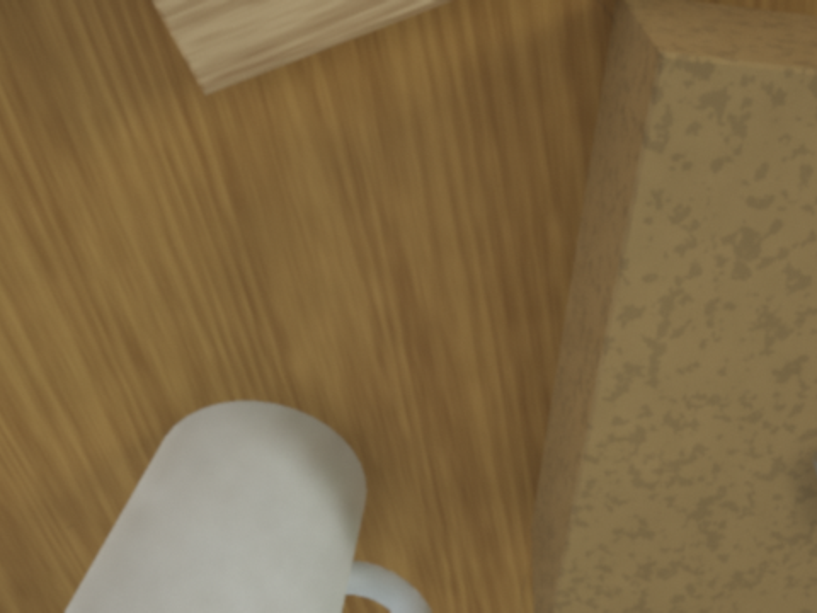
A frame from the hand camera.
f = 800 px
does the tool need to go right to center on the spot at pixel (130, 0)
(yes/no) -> No.
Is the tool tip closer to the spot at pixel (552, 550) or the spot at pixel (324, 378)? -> The spot at pixel (552, 550).
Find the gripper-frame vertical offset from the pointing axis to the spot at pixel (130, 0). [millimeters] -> Up 35 mm.
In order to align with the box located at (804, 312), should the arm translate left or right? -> Right.
